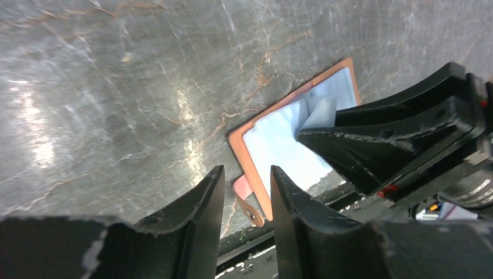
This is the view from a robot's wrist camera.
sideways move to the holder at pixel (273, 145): Right 2.3 cm
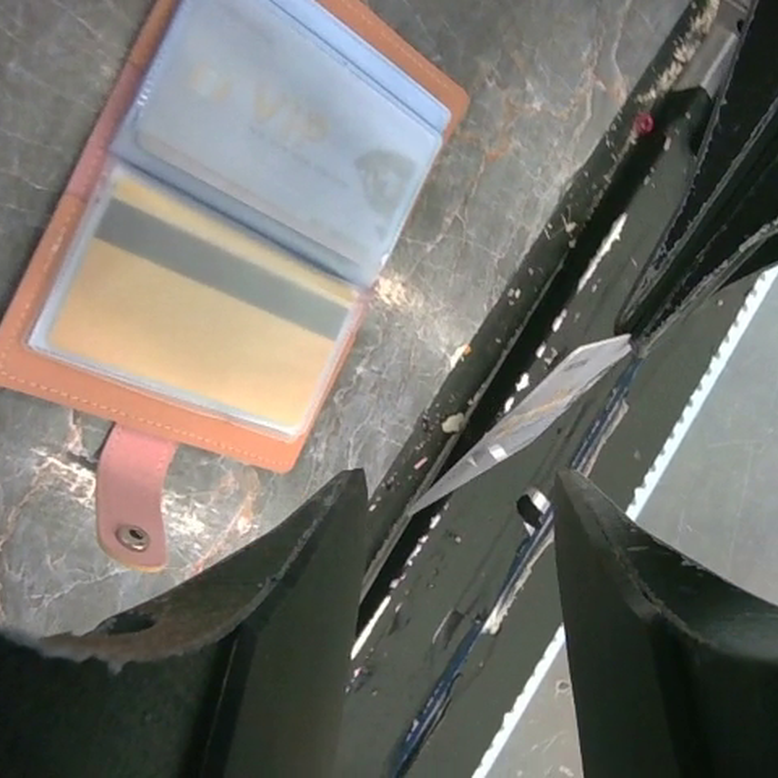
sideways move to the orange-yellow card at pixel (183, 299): Left 8.7 cm
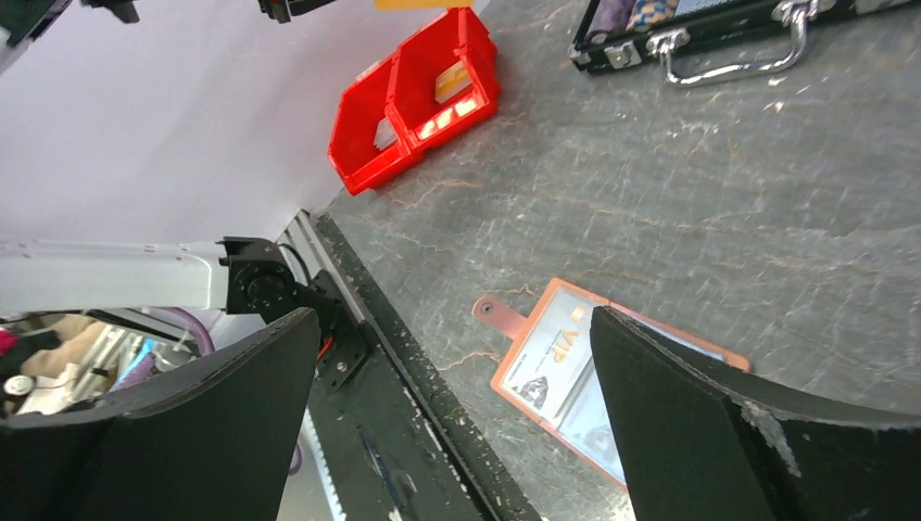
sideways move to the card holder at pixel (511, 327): Right 4.5 cm
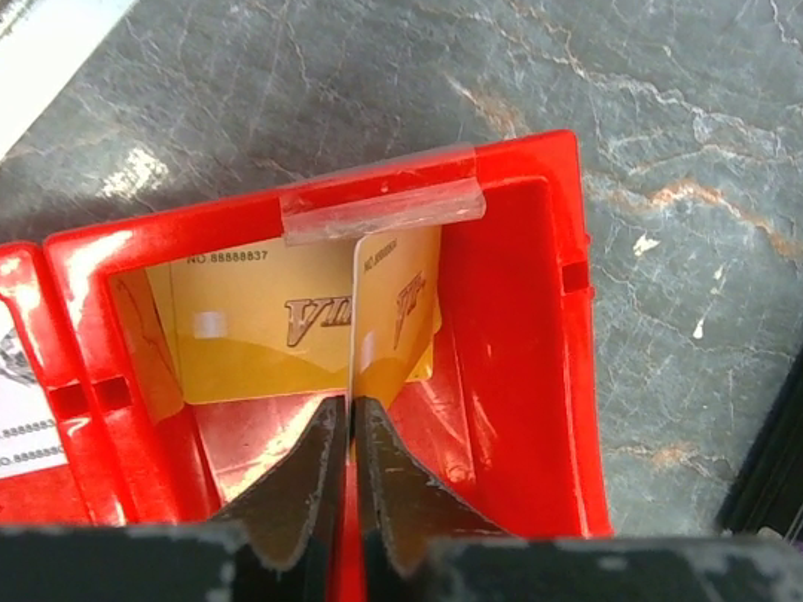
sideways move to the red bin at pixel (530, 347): Right 4.9 cm
